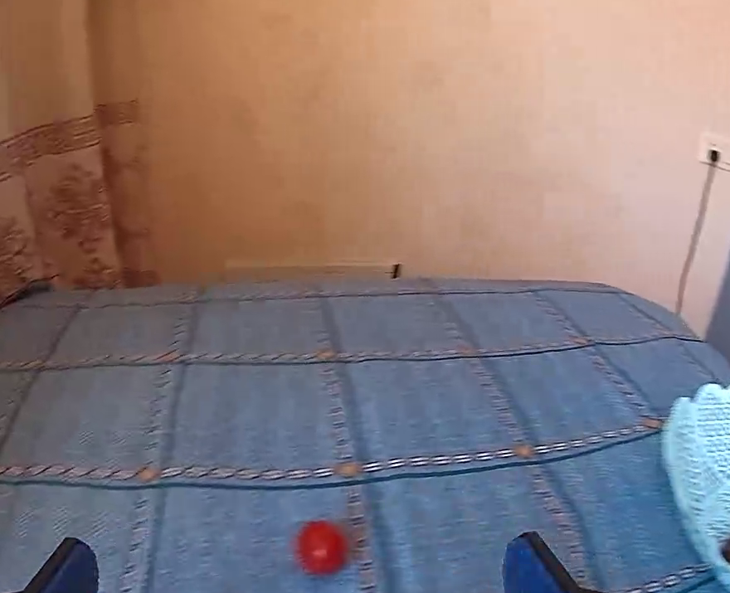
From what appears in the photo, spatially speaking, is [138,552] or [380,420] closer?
[138,552]

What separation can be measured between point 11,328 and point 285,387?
29.5 centimetres

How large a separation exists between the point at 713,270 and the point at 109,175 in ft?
5.687

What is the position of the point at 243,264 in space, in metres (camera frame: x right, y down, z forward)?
(-0.290, -0.083, 1.211)

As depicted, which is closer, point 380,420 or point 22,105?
point 380,420

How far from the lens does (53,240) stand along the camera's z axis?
0.681m

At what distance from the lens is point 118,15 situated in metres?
0.863

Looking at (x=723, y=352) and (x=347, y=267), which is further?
(x=723, y=352)

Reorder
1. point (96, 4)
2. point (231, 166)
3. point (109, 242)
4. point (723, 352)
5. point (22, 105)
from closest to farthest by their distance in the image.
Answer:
1. point (22, 105)
2. point (109, 242)
3. point (96, 4)
4. point (231, 166)
5. point (723, 352)

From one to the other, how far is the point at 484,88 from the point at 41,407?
110.5 cm

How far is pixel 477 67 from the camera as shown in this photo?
3.561ft

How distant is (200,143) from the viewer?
107.3 centimetres

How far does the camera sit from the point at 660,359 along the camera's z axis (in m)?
0.455

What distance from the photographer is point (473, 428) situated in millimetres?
356

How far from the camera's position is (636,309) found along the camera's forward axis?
56.6 cm

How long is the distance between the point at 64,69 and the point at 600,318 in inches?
30.68

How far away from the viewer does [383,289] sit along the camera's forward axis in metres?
0.558

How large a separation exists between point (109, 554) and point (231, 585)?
0.072m

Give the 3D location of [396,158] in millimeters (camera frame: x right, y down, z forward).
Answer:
(77, -321, 1157)

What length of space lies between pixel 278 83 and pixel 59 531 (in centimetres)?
101.5

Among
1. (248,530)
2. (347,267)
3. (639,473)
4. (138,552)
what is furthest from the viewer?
(347,267)

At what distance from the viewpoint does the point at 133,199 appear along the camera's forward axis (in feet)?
3.405

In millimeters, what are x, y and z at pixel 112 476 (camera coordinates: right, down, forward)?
(-157, 108, 274)
